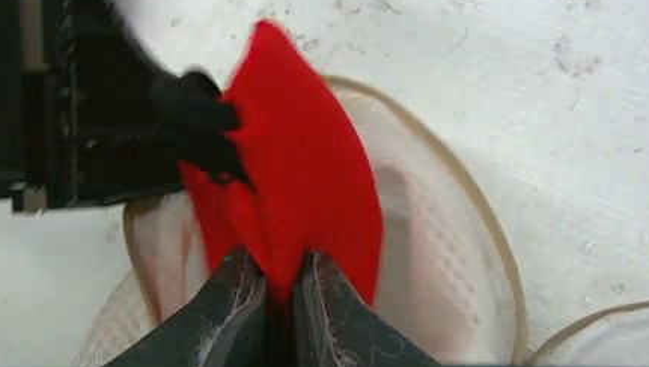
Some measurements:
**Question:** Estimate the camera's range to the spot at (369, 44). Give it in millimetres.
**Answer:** 363 mm.

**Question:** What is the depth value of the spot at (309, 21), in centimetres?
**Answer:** Depth: 38.3 cm.

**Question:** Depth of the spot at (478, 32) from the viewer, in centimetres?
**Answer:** Looks like 34.6 cm.

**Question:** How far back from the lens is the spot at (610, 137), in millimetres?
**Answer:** Looks like 301 mm.

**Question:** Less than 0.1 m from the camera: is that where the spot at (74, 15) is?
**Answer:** no

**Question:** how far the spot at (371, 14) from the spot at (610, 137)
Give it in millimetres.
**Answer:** Straight line: 146 mm.

